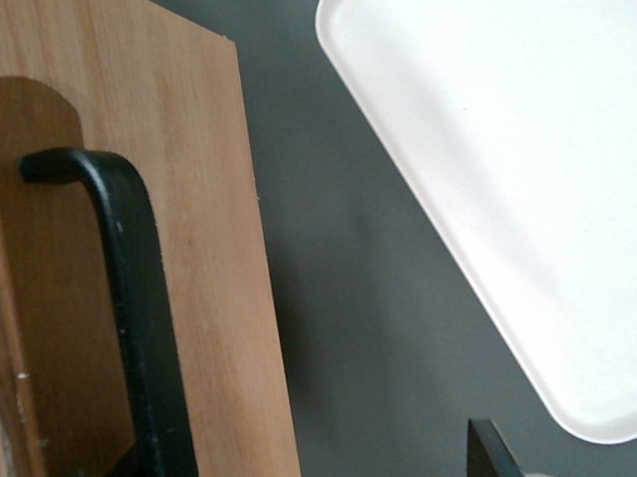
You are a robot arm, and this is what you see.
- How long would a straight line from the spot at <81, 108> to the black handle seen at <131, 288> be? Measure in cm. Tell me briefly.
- That's roughly 7.9cm.
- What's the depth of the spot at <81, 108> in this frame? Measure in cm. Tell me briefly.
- Close to 16.3cm.
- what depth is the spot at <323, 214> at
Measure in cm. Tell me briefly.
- Maybe 40.7cm.
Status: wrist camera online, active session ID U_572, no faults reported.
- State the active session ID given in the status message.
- The active session ID is U_572.
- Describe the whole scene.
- A wooden object with a black handle fills the left side of the view, and a white tray with rounded corners lies on the right. Between them is a plain dark grey surface, with a small dark piece poking in at the bottom edge.
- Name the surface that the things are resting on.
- A plain dark grey surface.
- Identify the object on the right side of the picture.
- It is a white tray with rounded corners and a raised rim.
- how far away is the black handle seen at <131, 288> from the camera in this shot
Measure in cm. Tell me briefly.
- Somewhere near 11.5cm.
